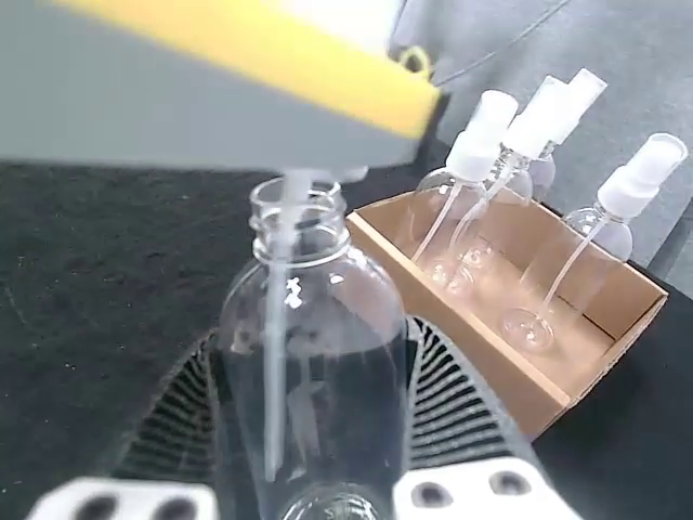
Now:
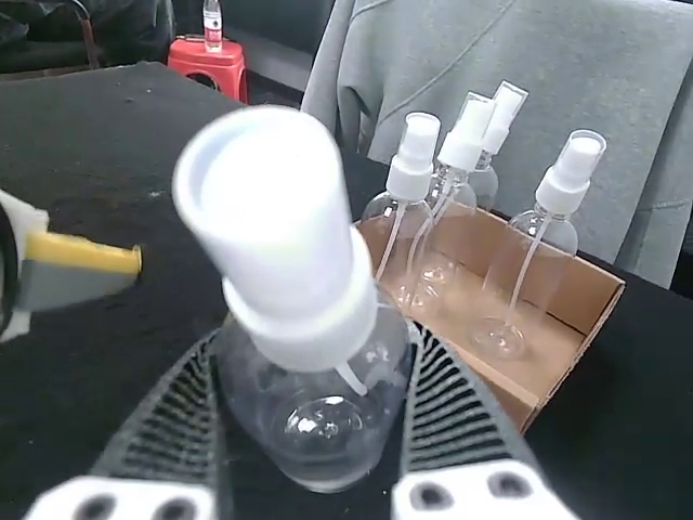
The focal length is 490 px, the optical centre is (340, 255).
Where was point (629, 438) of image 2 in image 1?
[645, 449]
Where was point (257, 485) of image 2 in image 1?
hidden
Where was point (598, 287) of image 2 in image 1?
[639, 296]
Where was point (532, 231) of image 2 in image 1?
[585, 229]
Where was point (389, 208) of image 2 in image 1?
[445, 186]
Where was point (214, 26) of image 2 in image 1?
out of view
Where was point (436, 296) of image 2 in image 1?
[471, 279]
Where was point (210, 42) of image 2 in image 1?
out of view
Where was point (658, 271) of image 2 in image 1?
[691, 284]
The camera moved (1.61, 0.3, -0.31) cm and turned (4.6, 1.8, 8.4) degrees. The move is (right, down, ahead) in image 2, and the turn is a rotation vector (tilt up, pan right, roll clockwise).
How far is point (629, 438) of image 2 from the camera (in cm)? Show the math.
Match in image 1: (645, 449)
Lens distortion: small
Without the rotation = (645, 449) rotated by (-4.6, -1.8, -8.4) degrees = (661, 445)
Disparity in x = 661 - 629 = 32 px
Pixels from centre = 661 - 340 = 321 px
Depth = (focal length × move right - pixels from centre × move ahead) / disparity = (490 × 1.61 - 321 × (-0.31)) / 32 = (788.9 - (-99.51)) / 32 = 888.41 / 32 = 27.8 cm
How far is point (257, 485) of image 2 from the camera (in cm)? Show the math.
Match in image 1: hidden, so can't triangulate
Depth by eye ≈ 22.6 cm
